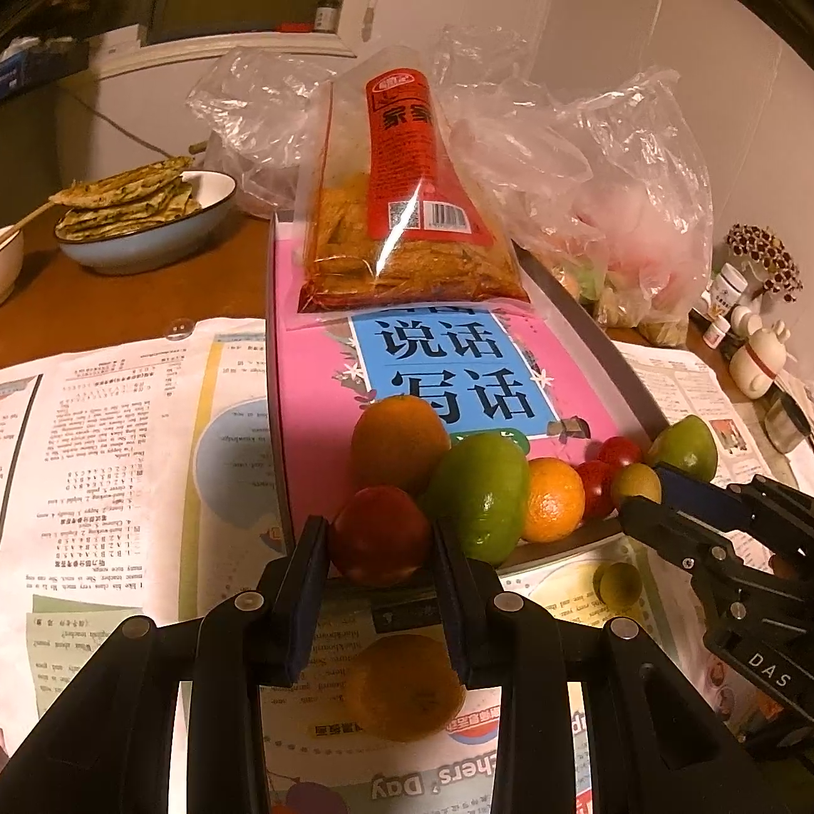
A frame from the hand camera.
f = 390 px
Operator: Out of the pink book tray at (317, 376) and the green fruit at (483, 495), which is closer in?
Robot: The green fruit.
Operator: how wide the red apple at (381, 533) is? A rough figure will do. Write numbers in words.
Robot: Three centimetres.
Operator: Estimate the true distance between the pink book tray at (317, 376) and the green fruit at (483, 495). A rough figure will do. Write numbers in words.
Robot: Twelve centimetres.
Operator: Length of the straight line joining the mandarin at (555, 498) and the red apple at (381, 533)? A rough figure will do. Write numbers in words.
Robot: Eight centimetres.
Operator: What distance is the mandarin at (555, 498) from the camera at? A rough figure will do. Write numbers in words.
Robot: Fifteen centimetres.
